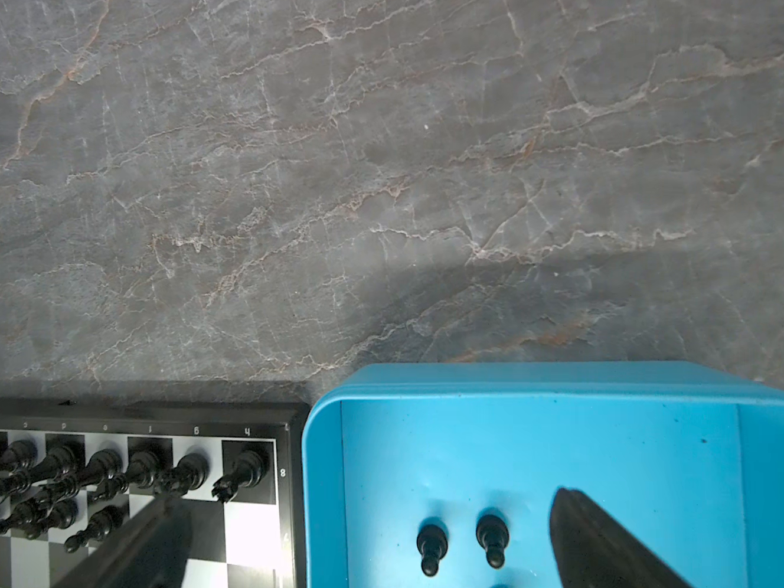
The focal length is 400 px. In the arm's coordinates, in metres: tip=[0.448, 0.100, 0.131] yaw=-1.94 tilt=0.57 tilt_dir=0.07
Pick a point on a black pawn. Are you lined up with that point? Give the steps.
Black pawn: pixel (434, 539)
Where the gripper would land: (422, 397)
Gap right in the image ~ 0.005 m
Gap up in the image ~ -0.063 m
Image right, in the arm's axes = (cos(yaw), sin(yaw)) = (cos(-1.94), sin(-1.94)) = (-0.361, -0.933)
Image up, in the arm's axes = (-sin(yaw), cos(yaw)) = (0.933, -0.361)
Move = gap right * image right + gap up * image up = 0.005 * (-0.361, -0.933) + (-0.063) * (0.933, -0.361) = (-0.061, 0.018) m
New position = tip + move = (0.448, 0.100) + (-0.061, 0.018) = (0.387, 0.118) m
Length of the move = sqrt((-0.061)**2 + 0.018**2) = 0.064 m
Lined up (within 0.02 m)? 0.064 >= 0.02, so no
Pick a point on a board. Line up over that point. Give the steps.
Board: pixel (245, 569)
Where the gripper would land: (422, 397)
Gap right in the image ~ -0.096 m
Gap up in the image ~ -0.087 m
Image right, in the arm's axes = (cos(yaw), sin(yaw)) = (cos(-1.94), sin(-1.94)) = (-0.361, -0.933)
Image up, in the arm's axes = (-sin(yaw), cos(yaw)) = (0.933, -0.361)
Move = gap right * image right + gap up * image up = -0.096 * (-0.361, -0.933) + (-0.087) * (0.933, -0.361) = (-0.047, 0.121) m
New position = tip + move = (0.448, 0.100) + (-0.047, 0.121) = (0.401, 0.221) m
Length of the move = sqrt((-0.047)**2 + 0.121**2) = 0.130 m
Lined up before moving (within 0.02 m)? 0.130 >= 0.02, so no
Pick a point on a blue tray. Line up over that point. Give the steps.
Blue tray: pixel (709, 460)
Where the gripper would land: (422, 397)
Gap right in the image ~ 0.126 m
Gap up in the image ~ -0.020 m
Image right, in the arm's axes = (cos(yaw), sin(yaw)) = (cos(-1.94), sin(-1.94)) = (-0.361, -0.933)
Image up, in the arm's axes = (-sin(yaw), cos(yaw)) = (0.933, -0.361)
Move = gap right * image right + gap up * image up = 0.126 * (-0.361, -0.933) + (-0.020) * (0.933, -0.361) = (-0.064, -0.110) m
New position = tip + move = (0.448, 0.100) + (-0.064, -0.110) = (0.384, -0.010) m
Length of the move = sqrt((-0.064)**2 + (-0.110)**2) = 0.127 m
Lined up before moving (within 0.02 m)? 0.127 >= 0.02, so no
